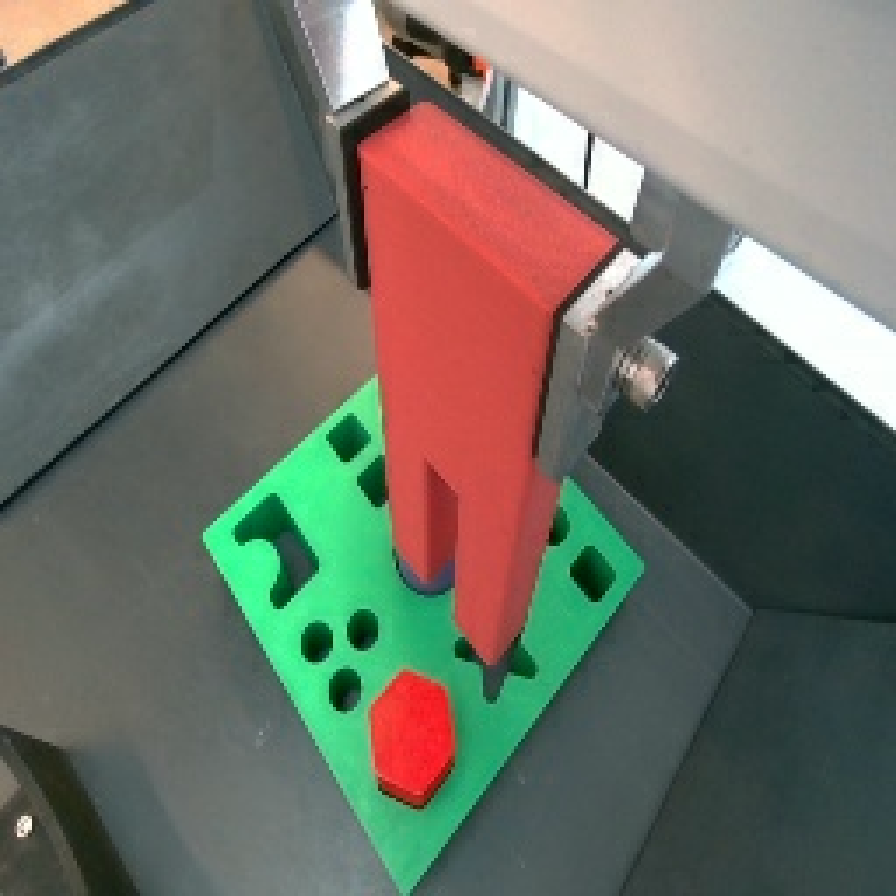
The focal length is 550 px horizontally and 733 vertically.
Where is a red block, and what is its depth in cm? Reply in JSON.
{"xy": [411, 722], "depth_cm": 30.1}
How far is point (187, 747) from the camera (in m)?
0.387
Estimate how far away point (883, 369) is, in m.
0.505
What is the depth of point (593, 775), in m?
0.384
